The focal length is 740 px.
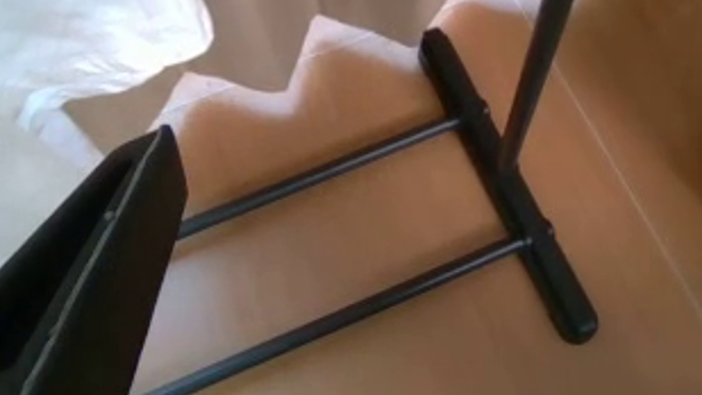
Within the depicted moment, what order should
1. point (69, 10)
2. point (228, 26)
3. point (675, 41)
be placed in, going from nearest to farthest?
point (69, 10)
point (228, 26)
point (675, 41)

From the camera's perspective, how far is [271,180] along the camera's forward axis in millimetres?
888

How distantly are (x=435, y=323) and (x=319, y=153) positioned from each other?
9.77 inches

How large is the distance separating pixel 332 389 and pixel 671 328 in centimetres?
36.9

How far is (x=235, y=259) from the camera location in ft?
2.794

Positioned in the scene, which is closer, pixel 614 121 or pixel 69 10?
pixel 69 10

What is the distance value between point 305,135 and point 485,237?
25.0cm

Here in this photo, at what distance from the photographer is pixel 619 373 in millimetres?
769

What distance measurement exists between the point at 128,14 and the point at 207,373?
419mm

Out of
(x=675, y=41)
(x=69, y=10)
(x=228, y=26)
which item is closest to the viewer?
(x=69, y=10)

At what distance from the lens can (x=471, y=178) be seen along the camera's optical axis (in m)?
0.870

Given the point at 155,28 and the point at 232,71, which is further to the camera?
the point at 232,71

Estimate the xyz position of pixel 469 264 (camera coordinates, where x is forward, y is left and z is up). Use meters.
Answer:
(0.813, -0.129, -0.073)

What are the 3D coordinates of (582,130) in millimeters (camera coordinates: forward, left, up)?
(885, -280, 82)

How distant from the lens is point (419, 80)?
0.930 metres

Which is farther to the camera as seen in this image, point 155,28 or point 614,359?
point 614,359

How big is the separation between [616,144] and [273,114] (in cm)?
42.0

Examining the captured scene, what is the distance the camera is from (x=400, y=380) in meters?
0.782

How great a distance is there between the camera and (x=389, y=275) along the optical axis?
0.829 meters

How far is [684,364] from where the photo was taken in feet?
2.516

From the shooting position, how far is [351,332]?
0.808 m

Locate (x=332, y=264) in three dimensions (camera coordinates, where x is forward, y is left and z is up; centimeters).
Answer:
(83.9, 2.1, -7.4)

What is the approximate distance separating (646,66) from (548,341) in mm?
381
